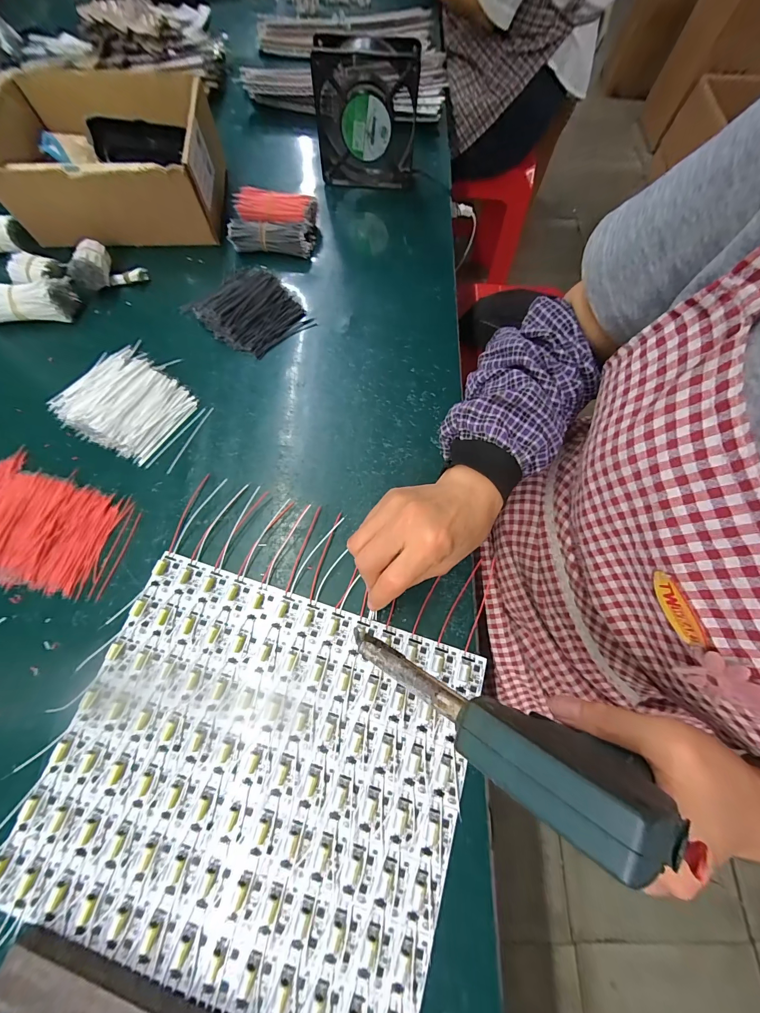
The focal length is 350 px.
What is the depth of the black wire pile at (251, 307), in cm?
39.3
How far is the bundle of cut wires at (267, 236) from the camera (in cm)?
42.7
